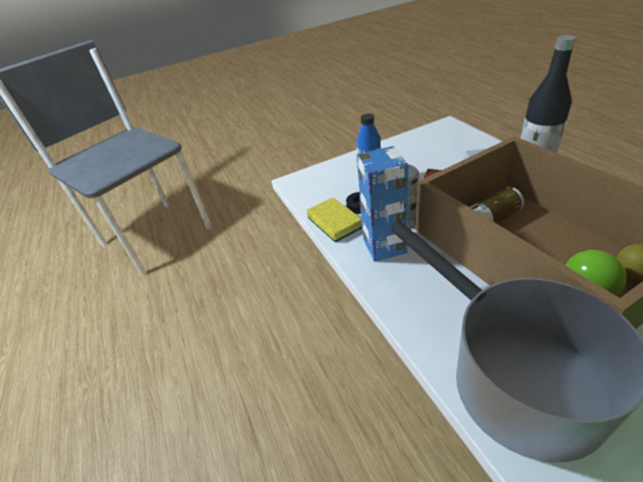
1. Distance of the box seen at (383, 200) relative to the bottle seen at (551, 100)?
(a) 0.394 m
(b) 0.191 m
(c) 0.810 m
a
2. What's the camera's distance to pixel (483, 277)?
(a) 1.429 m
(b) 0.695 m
b
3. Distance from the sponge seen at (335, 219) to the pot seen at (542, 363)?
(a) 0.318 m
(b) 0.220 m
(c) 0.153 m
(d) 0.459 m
d
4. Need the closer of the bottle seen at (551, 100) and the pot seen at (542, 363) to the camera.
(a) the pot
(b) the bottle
a
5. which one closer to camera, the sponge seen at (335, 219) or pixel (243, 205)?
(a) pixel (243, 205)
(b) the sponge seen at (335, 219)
b
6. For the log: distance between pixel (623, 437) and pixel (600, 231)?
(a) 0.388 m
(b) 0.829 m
a
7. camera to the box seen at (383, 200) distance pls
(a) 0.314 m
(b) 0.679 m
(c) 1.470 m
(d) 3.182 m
b
